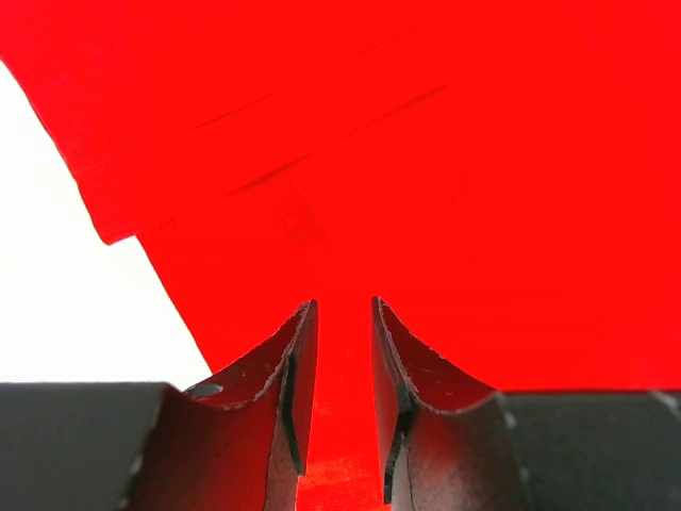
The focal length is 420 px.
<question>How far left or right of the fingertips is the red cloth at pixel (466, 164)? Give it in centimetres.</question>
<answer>4.7 cm to the right.</answer>
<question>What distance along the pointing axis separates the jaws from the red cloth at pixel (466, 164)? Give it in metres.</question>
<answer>0.045 m.</answer>
